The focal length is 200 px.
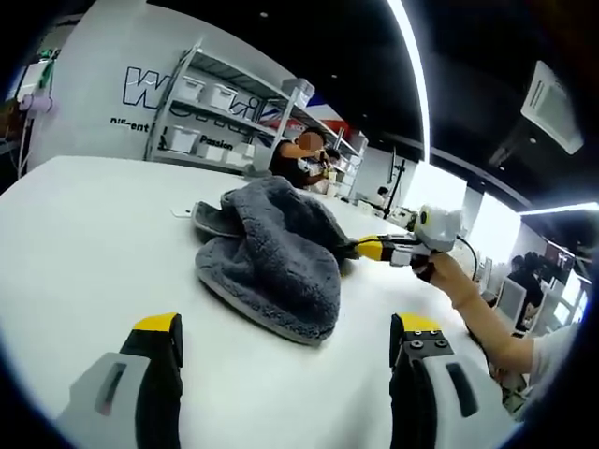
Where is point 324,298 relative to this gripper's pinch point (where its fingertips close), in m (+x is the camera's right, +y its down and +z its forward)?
(0.030, 0.014, 0.041)

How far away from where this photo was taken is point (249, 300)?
158 millimetres

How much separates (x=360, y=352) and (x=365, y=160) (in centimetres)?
597.8

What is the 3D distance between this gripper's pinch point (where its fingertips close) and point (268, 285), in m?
0.055

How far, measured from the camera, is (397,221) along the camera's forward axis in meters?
3.094

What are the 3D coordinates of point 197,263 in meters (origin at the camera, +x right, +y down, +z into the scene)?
(-0.094, 0.037, 0.176)

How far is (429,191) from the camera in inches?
180.84

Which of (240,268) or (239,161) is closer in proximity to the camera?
(240,268)

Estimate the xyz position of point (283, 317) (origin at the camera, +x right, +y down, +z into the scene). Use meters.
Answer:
(-0.008, 0.078, 0.156)

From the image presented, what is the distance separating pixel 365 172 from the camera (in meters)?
5.343

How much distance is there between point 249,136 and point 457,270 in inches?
122.08

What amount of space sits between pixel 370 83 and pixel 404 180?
3347 mm

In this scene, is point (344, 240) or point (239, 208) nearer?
point (239, 208)

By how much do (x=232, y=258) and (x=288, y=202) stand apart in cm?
11.4

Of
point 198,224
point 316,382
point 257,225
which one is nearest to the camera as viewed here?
point 316,382

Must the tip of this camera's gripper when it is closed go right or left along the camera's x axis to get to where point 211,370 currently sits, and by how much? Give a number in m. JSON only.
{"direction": "left", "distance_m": 0.052}

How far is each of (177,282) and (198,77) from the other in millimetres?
2651

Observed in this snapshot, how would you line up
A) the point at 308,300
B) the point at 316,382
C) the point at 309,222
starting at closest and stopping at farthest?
the point at 316,382 → the point at 308,300 → the point at 309,222

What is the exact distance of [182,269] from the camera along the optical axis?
0.184m

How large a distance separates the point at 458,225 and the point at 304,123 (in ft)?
12.088

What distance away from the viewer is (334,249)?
1.007ft

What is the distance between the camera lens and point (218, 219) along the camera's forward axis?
274 mm

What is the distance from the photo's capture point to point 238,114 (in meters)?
2.495

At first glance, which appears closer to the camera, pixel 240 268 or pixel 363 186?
pixel 240 268

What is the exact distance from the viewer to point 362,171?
5383mm

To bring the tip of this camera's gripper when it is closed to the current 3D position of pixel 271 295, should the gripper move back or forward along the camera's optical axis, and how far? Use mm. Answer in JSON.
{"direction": "forward", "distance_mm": 46}

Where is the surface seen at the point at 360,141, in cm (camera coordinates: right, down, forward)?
(179.3, -221.7, 466.4)
